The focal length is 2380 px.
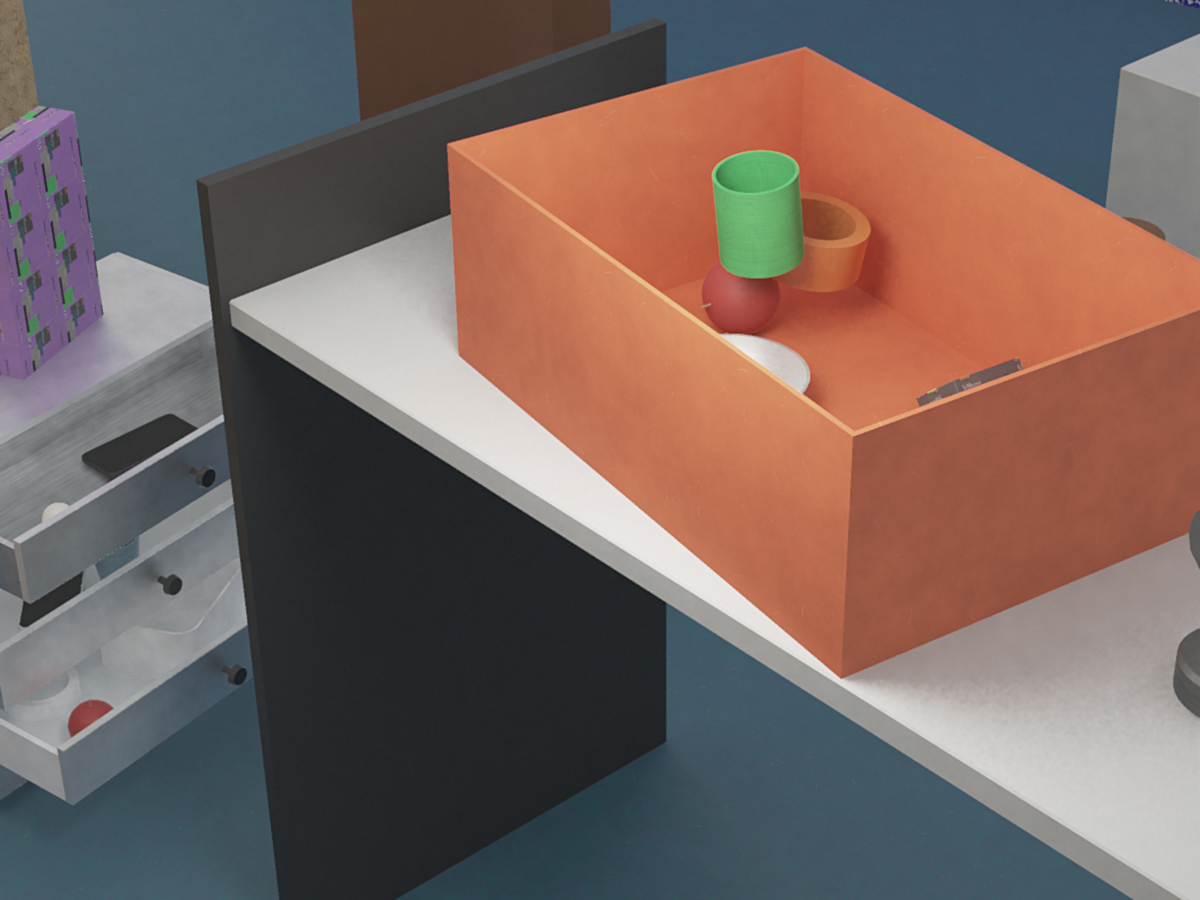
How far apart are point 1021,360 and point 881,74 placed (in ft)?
9.671

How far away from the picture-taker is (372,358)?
2.264 meters

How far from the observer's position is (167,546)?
305.0 centimetres

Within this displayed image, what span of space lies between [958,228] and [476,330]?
17.91 inches

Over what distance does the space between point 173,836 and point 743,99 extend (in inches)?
50.57

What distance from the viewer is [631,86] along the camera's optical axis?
2.626m

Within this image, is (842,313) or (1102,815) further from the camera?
(842,313)

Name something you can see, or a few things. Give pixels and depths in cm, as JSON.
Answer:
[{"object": "mug", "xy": [758, 214], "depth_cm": 211.1}]

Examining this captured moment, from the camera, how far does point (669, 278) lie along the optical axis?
7.741 ft

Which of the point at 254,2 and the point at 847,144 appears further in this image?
the point at 254,2

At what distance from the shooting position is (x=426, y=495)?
266.6 centimetres

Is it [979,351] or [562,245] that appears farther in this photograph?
[979,351]

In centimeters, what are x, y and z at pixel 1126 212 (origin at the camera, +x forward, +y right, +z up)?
(417.1, 92.1, 41.6)

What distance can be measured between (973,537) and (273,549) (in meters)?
0.945

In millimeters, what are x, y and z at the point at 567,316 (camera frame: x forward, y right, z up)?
(2046, -28, 115)

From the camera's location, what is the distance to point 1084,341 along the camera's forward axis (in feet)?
6.847

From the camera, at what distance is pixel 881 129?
225.1cm

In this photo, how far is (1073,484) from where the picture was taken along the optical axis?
188.1 centimetres
